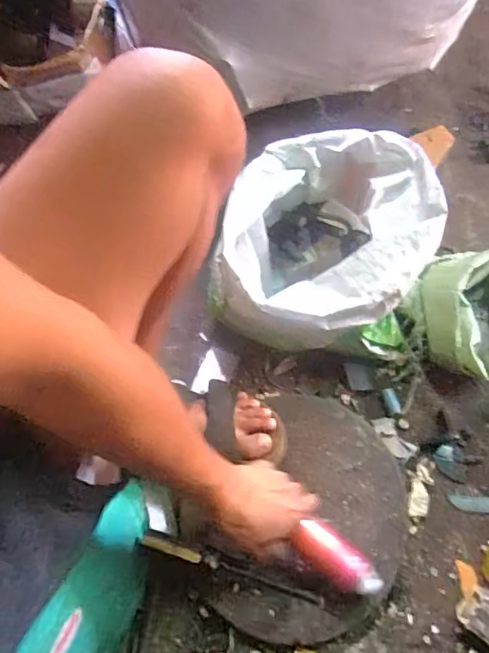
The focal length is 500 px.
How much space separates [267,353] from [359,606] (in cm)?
31.8

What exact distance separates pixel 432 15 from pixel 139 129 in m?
0.647

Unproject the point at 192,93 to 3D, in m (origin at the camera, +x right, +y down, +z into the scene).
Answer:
(-0.034, -0.154, 0.323)

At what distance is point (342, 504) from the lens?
609mm

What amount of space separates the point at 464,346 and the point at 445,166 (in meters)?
0.390

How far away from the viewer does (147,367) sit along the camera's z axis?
0.356 metres

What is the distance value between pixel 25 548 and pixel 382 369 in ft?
1.547

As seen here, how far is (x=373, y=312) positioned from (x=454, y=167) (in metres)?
0.430

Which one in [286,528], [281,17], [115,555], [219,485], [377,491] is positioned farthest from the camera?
[281,17]

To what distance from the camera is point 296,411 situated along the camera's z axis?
2.179 ft

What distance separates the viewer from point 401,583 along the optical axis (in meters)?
0.590

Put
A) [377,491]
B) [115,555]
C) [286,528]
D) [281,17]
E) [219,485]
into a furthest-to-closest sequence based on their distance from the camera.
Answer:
[281,17]
[377,491]
[115,555]
[286,528]
[219,485]

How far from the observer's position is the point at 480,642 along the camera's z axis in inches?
21.83

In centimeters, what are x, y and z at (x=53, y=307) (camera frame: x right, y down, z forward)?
(-10.6, -1.2, 29.9)

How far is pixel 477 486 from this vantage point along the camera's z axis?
2.072 ft

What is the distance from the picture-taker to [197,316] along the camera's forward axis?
2.504 feet

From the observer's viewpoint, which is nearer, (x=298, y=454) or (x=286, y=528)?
(x=286, y=528)

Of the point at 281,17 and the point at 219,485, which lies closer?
the point at 219,485

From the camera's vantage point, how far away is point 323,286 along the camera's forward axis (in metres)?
0.596

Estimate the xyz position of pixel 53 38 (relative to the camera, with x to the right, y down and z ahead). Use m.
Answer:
(-0.317, -0.485, 0.838)

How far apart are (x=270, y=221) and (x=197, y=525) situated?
15.62 inches

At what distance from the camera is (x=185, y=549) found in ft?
1.888

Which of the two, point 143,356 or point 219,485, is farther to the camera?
point 219,485
